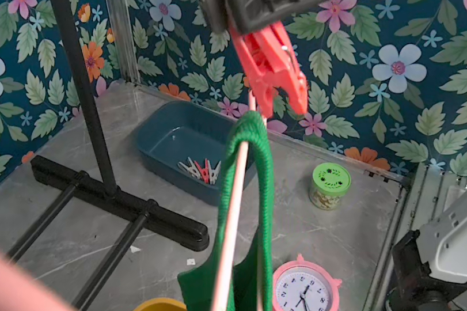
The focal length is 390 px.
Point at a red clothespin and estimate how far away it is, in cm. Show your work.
Position in the image: (266, 53)
Edges: (247, 78), (296, 60)
Apparent size = √((296 - 247)² + (78 - 60)²) = 52 px
Real size ≈ 1.9 cm
Distance = focal length · real size / apparent size = 390 · 1.9 / 52 = 14.2 cm
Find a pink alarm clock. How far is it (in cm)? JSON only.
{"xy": [305, 288], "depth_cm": 60.7}
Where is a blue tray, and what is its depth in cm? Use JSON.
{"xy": [182, 132], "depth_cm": 86.5}
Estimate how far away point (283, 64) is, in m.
0.141
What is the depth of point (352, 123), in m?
0.814
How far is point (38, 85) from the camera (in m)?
0.805
